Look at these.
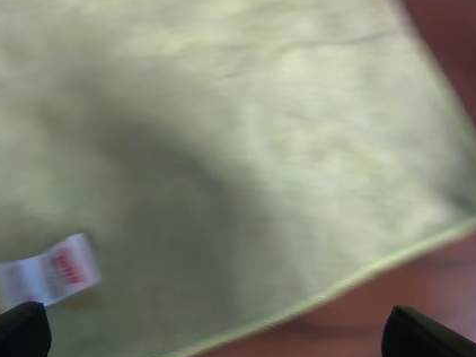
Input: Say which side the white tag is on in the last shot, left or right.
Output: Left.
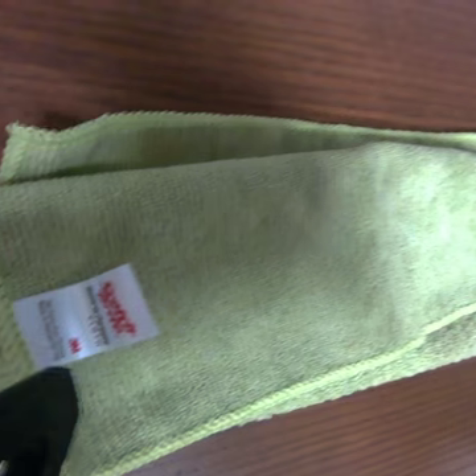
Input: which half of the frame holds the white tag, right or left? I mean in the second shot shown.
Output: Left.
